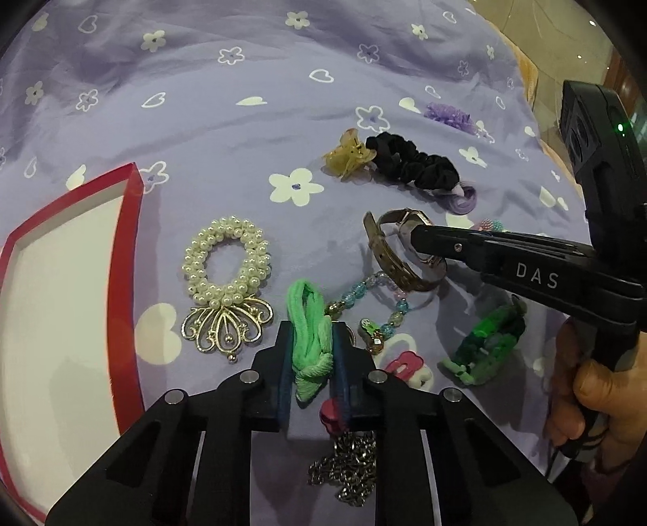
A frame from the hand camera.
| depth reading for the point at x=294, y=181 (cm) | 19.0 |
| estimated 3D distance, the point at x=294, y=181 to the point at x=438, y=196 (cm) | 13.0 |
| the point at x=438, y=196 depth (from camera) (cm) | 20.1 |
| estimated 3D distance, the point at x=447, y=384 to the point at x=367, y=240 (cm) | 10.6 |
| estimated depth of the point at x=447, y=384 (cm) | 11.4 |
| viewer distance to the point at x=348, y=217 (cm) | 17.5 |
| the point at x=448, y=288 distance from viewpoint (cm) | 15.2 |
